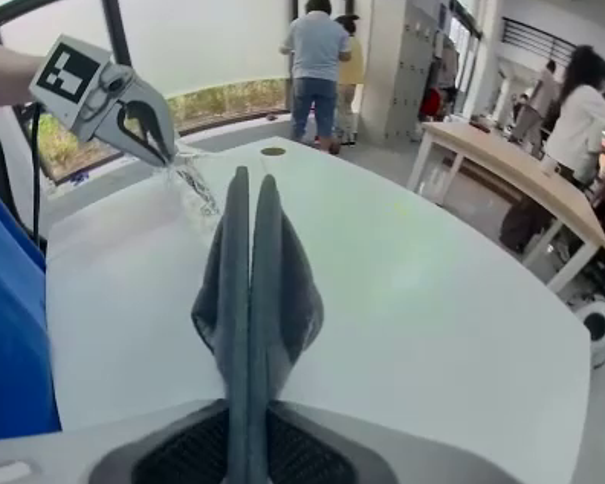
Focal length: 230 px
In terms of depth, which comes first from the camera: point (306, 397) or point (410, 100)?
Point (306, 397)

Report the point-to-point distance between point (410, 182) and point (306, 397).
Roughly 4.6 feet

Please compare point (410, 182) and point (188, 248) and say which is nearer to the camera.
Point (188, 248)

Where along the depth axis is point (414, 122), counting from the camera?
Roughly 11.3 feet

